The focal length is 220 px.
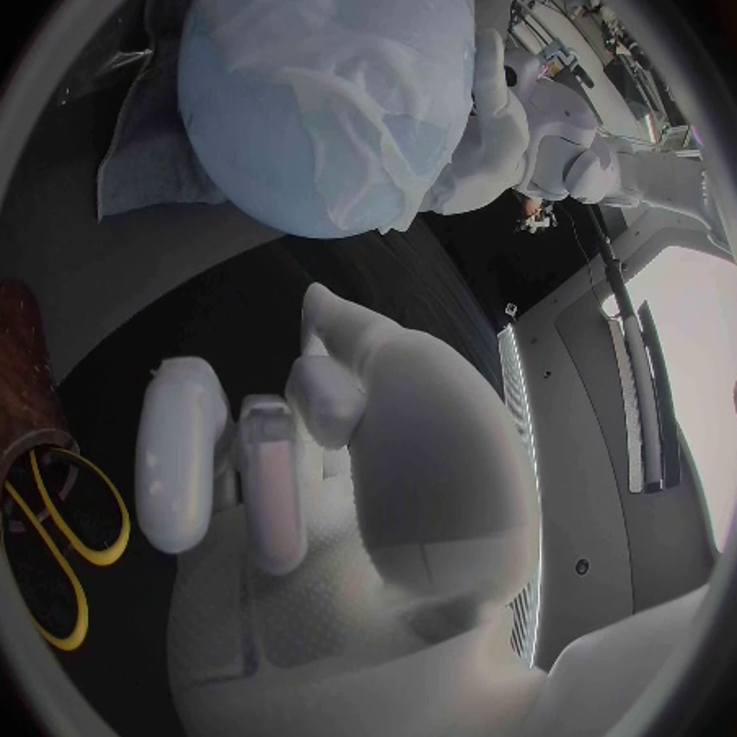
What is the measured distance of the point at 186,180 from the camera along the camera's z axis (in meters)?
0.13

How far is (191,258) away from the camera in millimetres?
206

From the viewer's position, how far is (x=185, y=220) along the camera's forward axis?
6.49 inches

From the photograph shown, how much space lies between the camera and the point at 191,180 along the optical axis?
0.450 feet
